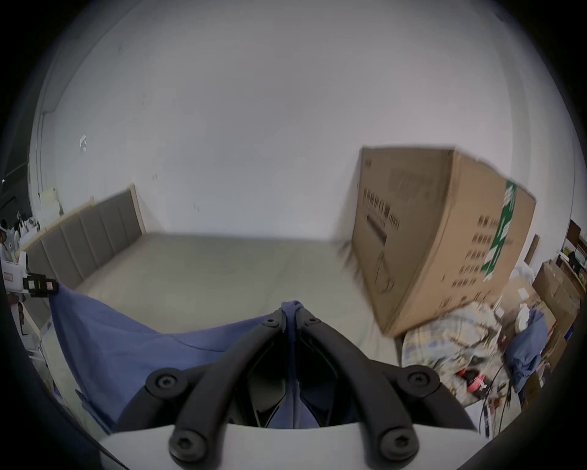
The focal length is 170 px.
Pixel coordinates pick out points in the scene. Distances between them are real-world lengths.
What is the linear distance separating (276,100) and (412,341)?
3.515ft

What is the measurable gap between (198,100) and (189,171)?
1.385ft

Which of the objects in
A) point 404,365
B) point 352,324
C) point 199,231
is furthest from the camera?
point 199,231

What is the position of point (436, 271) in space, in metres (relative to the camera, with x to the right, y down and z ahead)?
(0.321, 0.080, 0.298)

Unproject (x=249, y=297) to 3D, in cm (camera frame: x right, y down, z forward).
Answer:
(-15.3, 21.3, 56.4)

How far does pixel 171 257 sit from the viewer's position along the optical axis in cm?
75.1

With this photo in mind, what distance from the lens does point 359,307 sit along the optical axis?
1.714 feet

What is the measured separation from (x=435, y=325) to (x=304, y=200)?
782 mm

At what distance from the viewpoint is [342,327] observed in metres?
0.456

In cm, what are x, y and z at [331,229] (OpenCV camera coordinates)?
(20.9, -3.1, 95.3)

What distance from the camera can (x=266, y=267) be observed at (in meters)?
0.719

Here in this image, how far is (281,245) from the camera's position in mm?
893

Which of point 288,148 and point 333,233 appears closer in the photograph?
point 288,148

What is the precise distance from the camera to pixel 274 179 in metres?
0.855

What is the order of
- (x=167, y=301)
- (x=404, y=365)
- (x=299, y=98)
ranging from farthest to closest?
(x=299, y=98), (x=167, y=301), (x=404, y=365)

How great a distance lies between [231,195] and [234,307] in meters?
0.620

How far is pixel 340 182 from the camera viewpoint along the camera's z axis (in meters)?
0.832

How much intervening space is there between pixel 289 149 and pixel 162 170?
827 millimetres

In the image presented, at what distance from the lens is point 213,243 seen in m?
0.903

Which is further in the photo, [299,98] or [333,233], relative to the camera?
[333,233]

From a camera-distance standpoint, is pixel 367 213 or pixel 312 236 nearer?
pixel 367 213

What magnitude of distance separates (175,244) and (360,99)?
4.149ft

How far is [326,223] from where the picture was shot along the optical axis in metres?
0.939
